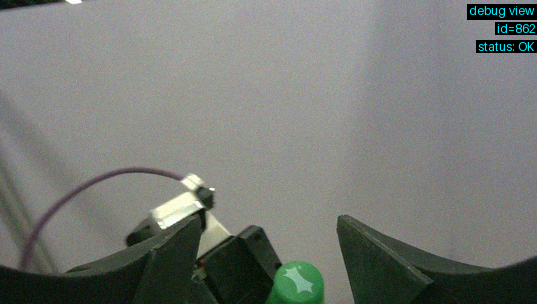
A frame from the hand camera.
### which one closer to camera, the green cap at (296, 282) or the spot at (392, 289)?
the spot at (392, 289)

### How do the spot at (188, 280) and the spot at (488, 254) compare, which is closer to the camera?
the spot at (188, 280)

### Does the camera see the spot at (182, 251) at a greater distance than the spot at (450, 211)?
no

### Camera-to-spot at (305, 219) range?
730 millimeters

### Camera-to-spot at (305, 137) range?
691 millimeters

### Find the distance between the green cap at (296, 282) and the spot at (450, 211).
867 millimeters

